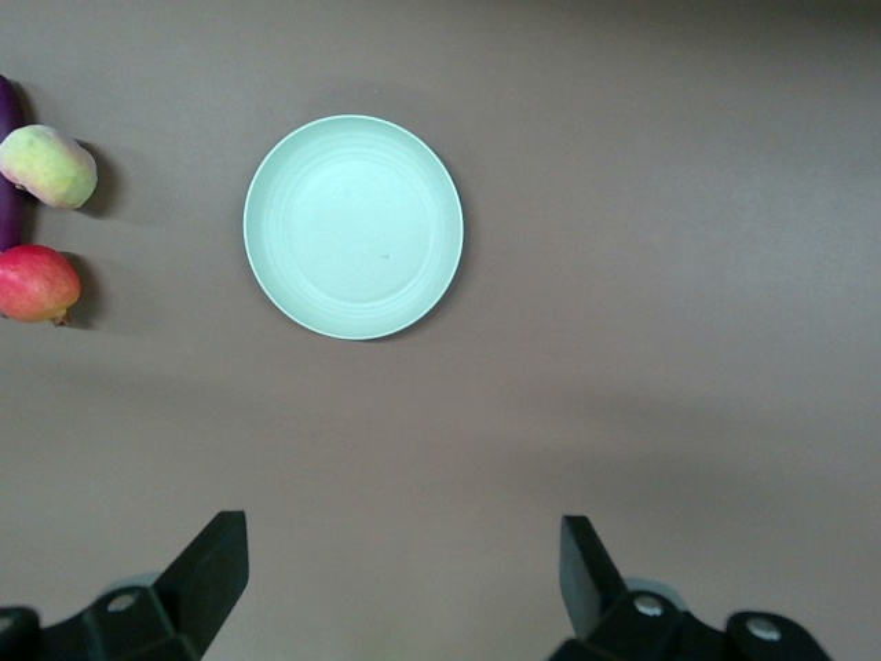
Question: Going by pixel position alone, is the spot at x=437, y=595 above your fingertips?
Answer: no

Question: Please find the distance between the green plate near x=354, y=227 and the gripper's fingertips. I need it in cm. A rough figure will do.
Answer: 44

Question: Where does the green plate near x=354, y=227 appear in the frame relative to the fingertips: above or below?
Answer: above

